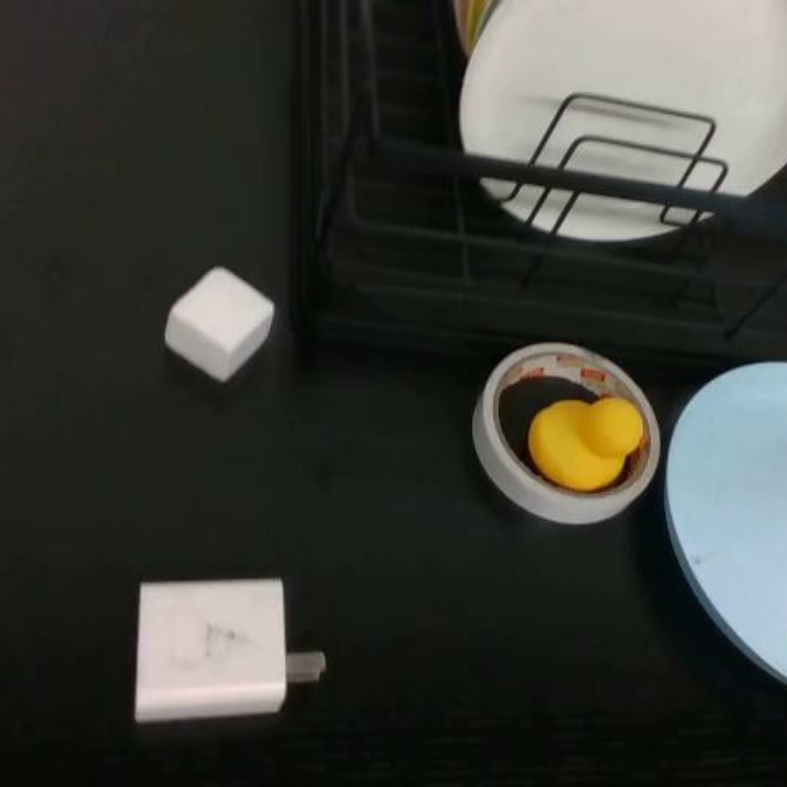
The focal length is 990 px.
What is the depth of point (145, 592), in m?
0.392
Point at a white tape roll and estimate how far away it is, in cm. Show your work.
Location: (566, 361)
Endpoints: (482, 392), (652, 477)
Size in the image = √((652 − 482)² + (477 − 392)²) = 190 px
True size ≈ 9.7 cm
Depth = focal length × true size / size in the image = 990 × 9.7 / 190 = 50.5 cm
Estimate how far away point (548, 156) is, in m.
0.541
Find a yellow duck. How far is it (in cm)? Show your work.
Location: (581, 443)
Endpoints: (528, 445), (638, 445)
Size in the image = 638 − 528 = 110 px
True size ≈ 5.5 cm
Depth = focal length × true size / size in the image = 990 × 5.5 / 110 = 49.5 cm
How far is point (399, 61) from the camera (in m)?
0.631
